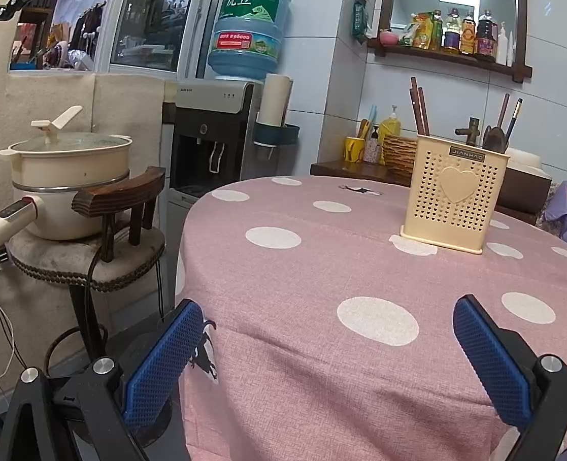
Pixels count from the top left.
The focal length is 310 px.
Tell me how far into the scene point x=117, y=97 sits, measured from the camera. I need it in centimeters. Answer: 83.6 cm
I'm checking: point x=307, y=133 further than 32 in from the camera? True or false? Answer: True
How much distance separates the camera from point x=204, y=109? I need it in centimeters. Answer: 96.7 cm
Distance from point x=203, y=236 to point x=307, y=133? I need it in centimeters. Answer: 85.8 cm
